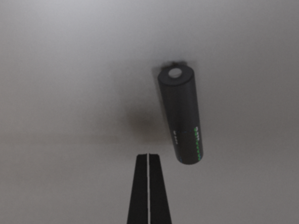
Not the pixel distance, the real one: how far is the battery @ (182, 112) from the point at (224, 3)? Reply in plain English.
Approximately 4.2 cm.

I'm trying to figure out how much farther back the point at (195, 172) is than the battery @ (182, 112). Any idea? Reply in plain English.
Estimated 5.4 cm.

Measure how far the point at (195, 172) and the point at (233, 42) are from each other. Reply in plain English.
It's about 8.6 cm.

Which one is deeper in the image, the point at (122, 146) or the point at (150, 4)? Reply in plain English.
The point at (122, 146).

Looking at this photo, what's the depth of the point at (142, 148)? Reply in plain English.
It's 13.3 cm away.

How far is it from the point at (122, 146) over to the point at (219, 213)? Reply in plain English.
I get 10.9 cm.

